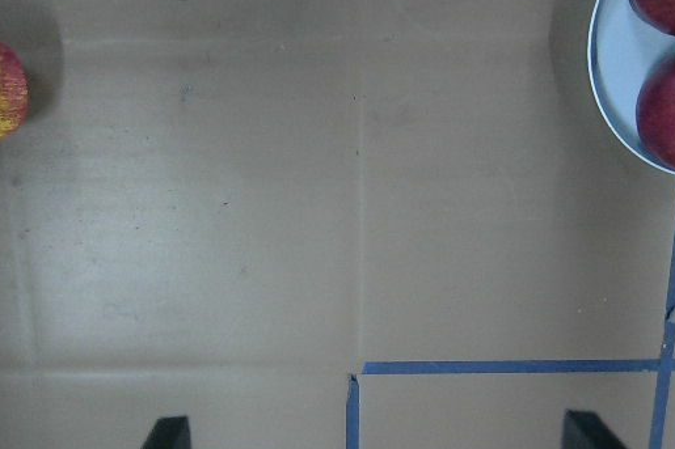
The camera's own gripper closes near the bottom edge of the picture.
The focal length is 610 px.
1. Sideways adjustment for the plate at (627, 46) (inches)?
7.3 in to the right, roughly.
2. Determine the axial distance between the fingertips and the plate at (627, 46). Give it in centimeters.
It's 26.1 cm.
